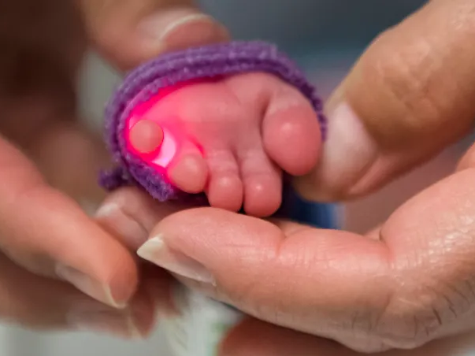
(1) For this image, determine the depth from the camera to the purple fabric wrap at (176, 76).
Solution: Somewhere near 19 cm.
